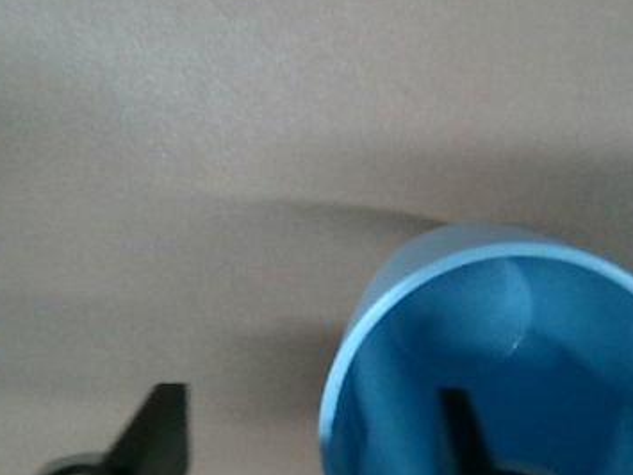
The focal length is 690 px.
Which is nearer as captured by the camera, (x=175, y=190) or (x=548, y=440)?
(x=548, y=440)

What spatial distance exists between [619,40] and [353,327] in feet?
0.47

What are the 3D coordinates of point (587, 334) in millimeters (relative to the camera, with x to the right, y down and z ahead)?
(77, 27, 194)

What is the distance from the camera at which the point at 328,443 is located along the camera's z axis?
136 mm

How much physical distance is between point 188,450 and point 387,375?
0.07 meters

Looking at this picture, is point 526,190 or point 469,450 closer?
point 469,450

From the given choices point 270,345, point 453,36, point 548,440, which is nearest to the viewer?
point 548,440

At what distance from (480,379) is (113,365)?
0.422 ft

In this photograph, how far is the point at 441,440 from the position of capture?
0.15 m

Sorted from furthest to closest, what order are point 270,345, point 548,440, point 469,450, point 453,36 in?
point 270,345
point 453,36
point 548,440
point 469,450

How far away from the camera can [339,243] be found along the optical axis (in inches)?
9.33

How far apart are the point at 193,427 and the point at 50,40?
0.470ft

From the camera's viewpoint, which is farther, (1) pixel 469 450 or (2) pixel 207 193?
(2) pixel 207 193

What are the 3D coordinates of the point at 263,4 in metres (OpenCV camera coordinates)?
(-0.018, -0.077, 0.226)

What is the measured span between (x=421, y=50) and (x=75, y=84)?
11.8 centimetres

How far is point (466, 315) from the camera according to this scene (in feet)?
0.78

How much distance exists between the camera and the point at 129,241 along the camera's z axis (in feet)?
0.80

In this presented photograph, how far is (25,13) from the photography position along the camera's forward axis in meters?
0.23

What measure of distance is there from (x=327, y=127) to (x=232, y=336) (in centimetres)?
8.0

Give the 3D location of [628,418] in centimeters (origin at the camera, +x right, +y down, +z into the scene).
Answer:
(7.6, 4.4, 16.8)

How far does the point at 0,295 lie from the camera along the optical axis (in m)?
0.25

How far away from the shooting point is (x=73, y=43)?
0.767 feet

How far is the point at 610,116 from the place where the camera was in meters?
0.22
